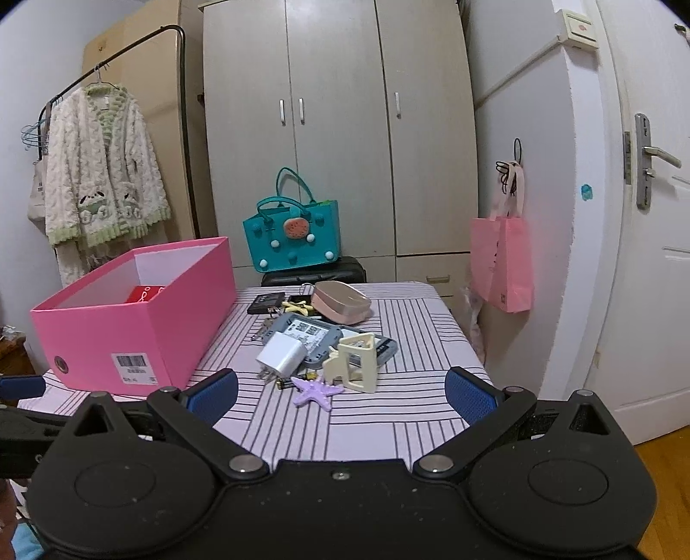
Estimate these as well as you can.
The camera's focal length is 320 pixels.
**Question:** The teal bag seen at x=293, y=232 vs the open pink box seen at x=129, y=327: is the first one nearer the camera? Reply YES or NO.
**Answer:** NO

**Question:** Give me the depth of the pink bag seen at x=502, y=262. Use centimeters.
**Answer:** Maybe 81.6 cm.

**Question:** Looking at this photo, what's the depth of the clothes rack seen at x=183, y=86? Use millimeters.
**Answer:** I'd estimate 798 mm.

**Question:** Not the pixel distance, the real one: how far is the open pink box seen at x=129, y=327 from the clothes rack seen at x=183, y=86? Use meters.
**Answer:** About 0.967 m, straight-line.

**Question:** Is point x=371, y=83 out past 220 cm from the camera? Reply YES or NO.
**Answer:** NO

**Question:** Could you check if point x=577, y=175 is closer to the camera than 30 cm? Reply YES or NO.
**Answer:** NO

